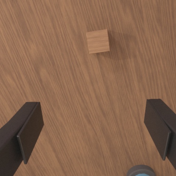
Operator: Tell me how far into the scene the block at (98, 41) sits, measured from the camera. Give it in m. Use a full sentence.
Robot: The camera's distance to the block at (98, 41) comes out to 0.344 metres.
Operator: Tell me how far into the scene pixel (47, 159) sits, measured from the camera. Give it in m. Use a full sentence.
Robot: The camera's distance to pixel (47, 159) comes out to 0.510 metres.
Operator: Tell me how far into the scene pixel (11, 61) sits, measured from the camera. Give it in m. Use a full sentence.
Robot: The camera's distance to pixel (11, 61) comes out to 0.420 metres.
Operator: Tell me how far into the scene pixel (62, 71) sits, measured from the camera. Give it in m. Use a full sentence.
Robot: The camera's distance to pixel (62, 71) comes out to 0.417 metres.
